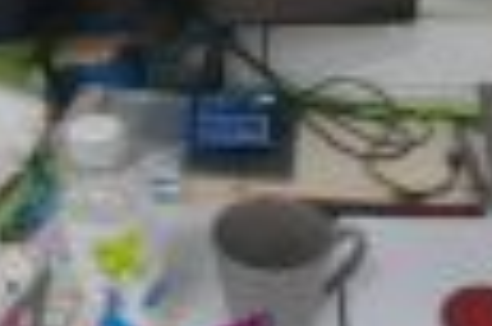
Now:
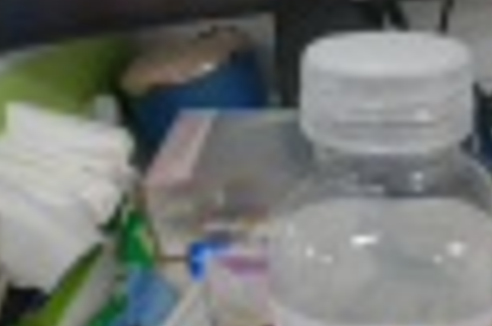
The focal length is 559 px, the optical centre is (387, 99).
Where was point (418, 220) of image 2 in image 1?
[95, 187]
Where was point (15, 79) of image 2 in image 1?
out of view
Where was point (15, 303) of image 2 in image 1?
out of view
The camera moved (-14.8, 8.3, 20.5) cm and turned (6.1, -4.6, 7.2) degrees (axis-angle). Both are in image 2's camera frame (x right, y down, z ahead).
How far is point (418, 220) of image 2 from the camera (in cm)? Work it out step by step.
Same point in image 1: (95, 187)
Lens distortion: too large to triangulate
Depth: about 10.2 cm
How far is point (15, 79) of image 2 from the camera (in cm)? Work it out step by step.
Same point in image 1: out of view, so can't triangulate
Depth: about 35.7 cm
